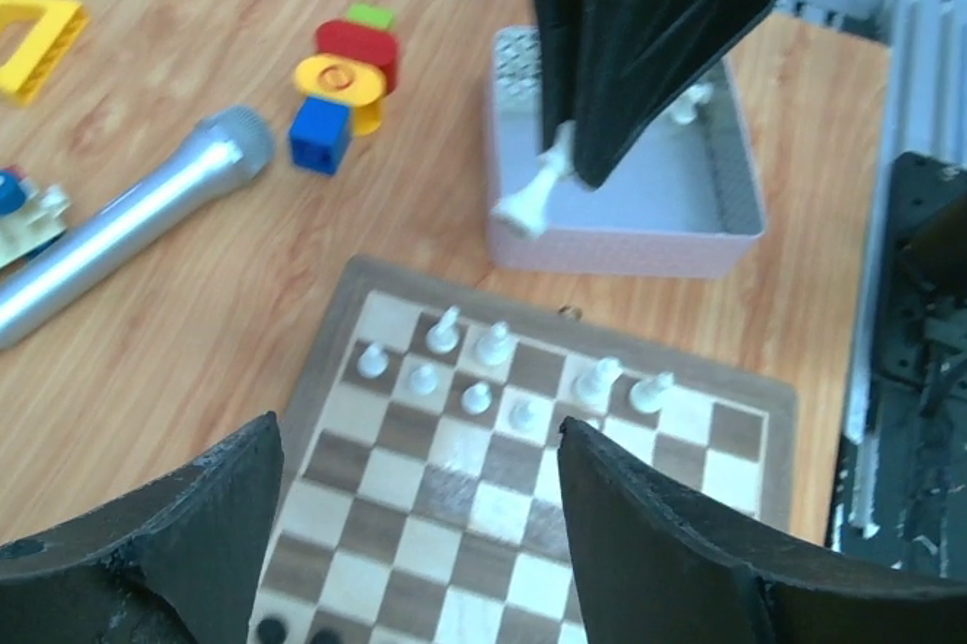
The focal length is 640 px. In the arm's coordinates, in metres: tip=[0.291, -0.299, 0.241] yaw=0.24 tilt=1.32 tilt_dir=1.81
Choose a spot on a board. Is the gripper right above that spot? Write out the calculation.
Board: pixel (416, 559)
Going straight down, the gripper lands at: (412, 549)
Offset right in the picture ≈ 0.003 m
Offset up in the picture ≈ -0.005 m
Picture right, in the arm's axes = (cos(yaw), sin(yaw)) = (cos(0.24), sin(0.24)) = (0.971, 0.238)
Picture up, in the arm's axes = (-sin(yaw), cos(yaw)) = (-0.238, 0.971)
Move = offset right × picture right + offset up × picture up = 0.003 × (0.971, 0.238) + (-0.005) × (-0.238, 0.971) = (0.004, -0.004) m
Target = tip + move = (0.291, -0.299) + (0.004, -0.004) = (0.295, -0.303) m
Distance to move = √(0.004² + (-0.004)²) = 0.006 m
Lined up (within 0.02 m)? 0.006 < 0.02, so yes
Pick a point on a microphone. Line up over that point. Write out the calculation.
Microphone: pixel (221, 154)
Going straight down, the gripper lands at: (412, 549)
Offset right in the picture ≈ -0.126 m
Offset up in the picture ≈ 0.238 m
Picture right, in the arm's axes = (cos(yaw), sin(yaw)) = (cos(0.24), sin(0.24)) = (0.971, 0.238)
Picture up, in the arm's axes = (-sin(yaw), cos(yaw)) = (-0.238, 0.971)
Move = offset right × picture right + offset up × picture up = -0.126 × (0.971, 0.238) + 0.238 × (-0.238, 0.971) = (-0.179, 0.201) m
Target = tip + move = (0.291, -0.299) + (-0.179, 0.201) = (0.112, -0.098) m
Distance to move = √((-0.179)² + 0.201²) = 0.269 m
Lined up to begin with (within 0.02 m)? 0.269 ≥ 0.02, so no
